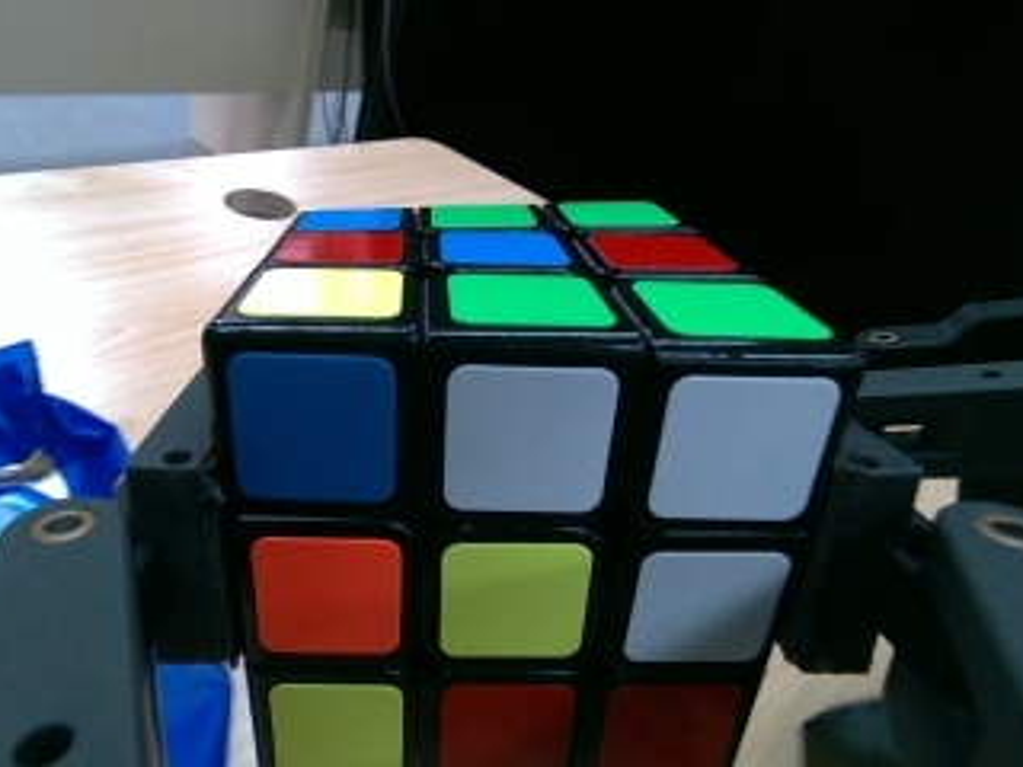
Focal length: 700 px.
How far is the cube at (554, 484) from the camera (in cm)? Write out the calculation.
Actual size: about 6.1 cm
Edges: (222, 484), (823, 484)
Size in pixels = 823 - 222 = 601 px
Depth = focal length * actual size / size in pixels = 700 * 6.1 / 601 = 7.1 cm
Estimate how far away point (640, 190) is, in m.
1.166
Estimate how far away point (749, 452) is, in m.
0.068
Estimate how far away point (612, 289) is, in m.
0.074
